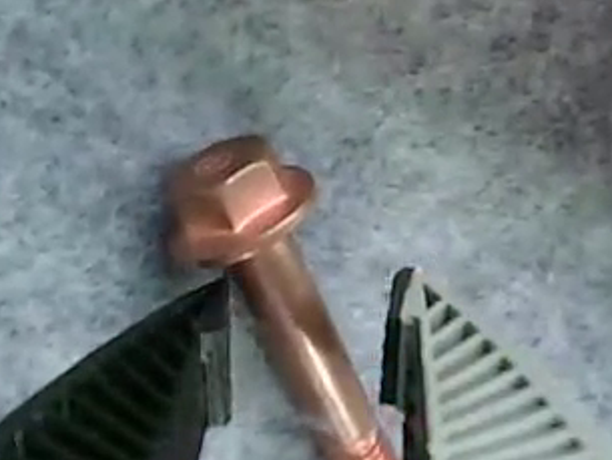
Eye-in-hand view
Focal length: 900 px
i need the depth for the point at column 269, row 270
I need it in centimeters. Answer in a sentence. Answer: It's about 11.4 centimeters away.
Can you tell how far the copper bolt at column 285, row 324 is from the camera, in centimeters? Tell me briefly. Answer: Roughly 11.8 centimeters from the viewpoint.
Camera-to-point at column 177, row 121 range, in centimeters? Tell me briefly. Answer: Maybe 11.4 centimeters.
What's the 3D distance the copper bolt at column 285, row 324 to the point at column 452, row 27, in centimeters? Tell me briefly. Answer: Around 4.8 centimeters, point to point.
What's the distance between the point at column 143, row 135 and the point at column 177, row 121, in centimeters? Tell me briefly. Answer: ~0.5 centimeters
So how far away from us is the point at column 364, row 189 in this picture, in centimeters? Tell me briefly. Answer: About 12.7 centimeters.
